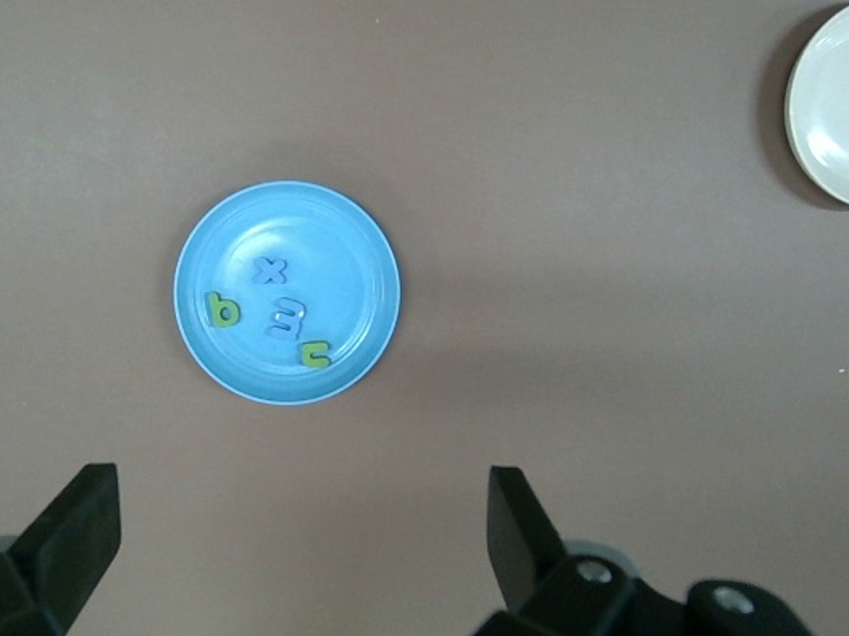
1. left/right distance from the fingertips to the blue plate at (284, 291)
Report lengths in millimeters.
Left 43 mm.
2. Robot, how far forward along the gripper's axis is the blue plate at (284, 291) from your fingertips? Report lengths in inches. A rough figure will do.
Approx. 16 in.
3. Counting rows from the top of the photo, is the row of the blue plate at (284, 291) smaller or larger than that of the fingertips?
Smaller.
